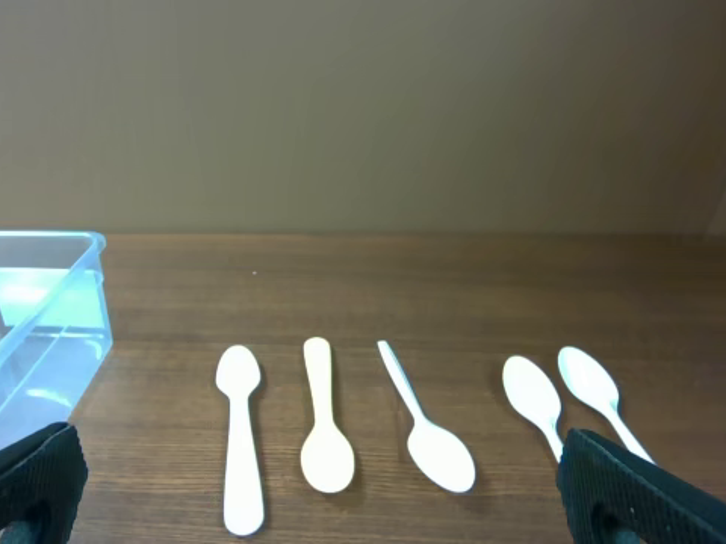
<question>Which of these two is further from the camera: point (224, 337), point (86, 304)?</question>
<answer>point (224, 337)</answer>
<question>Which is farther out, point (266, 387) or point (266, 191)?</question>
<answer>point (266, 191)</answer>
<question>From the camera, how far is point (102, 40)?</question>
<answer>496 mm</answer>
<question>How far apart are point (266, 191) and point (266, 387) in real space, point to point?</question>
<answer>295 mm</answer>
